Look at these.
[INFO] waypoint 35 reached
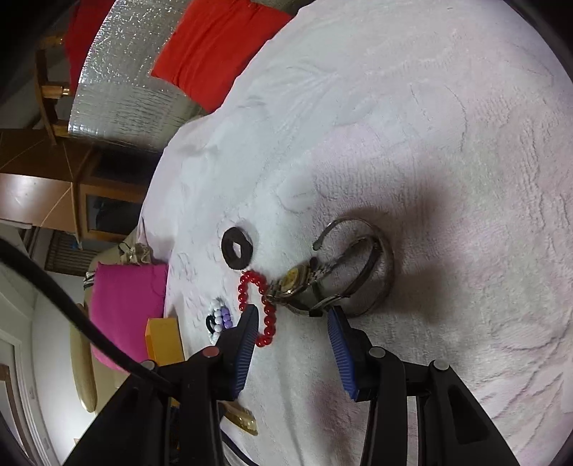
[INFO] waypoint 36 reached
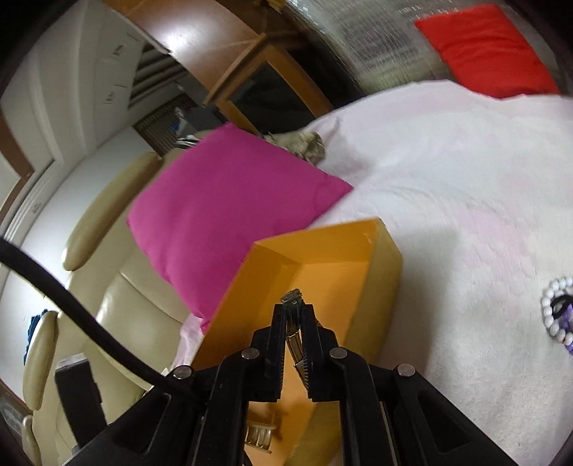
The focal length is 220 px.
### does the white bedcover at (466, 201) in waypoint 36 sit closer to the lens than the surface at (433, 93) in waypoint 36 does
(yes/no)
yes

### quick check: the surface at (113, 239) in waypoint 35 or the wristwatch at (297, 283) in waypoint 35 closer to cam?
wristwatch at (297, 283) in waypoint 35

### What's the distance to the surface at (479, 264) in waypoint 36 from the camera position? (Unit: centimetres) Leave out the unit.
14.1

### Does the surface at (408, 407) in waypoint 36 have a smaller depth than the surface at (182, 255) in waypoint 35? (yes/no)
yes

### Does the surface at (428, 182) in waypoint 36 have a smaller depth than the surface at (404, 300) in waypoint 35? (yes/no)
no

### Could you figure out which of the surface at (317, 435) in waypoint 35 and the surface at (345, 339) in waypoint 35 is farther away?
surface at (317, 435) in waypoint 35

